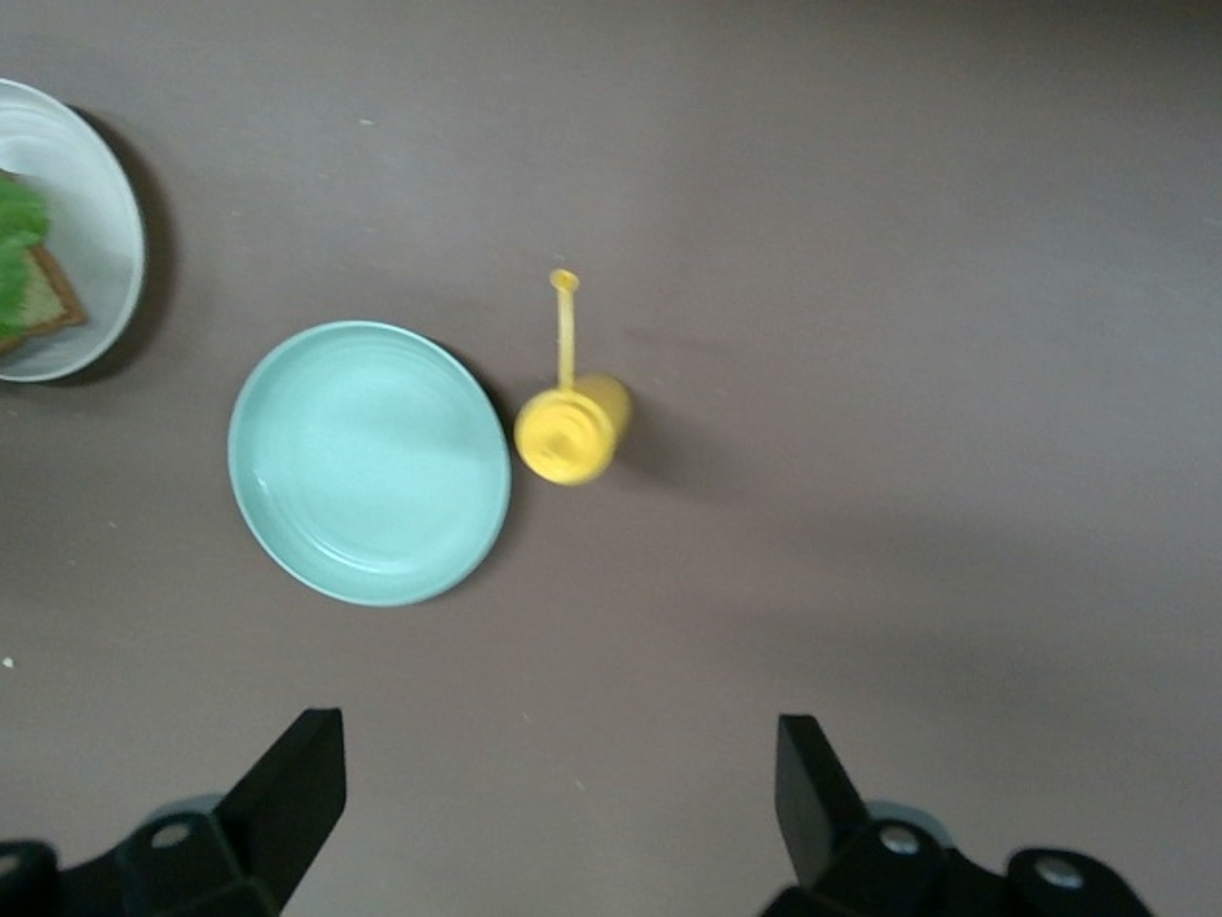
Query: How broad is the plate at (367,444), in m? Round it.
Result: 0.20 m
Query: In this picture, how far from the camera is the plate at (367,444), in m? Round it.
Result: 0.52 m
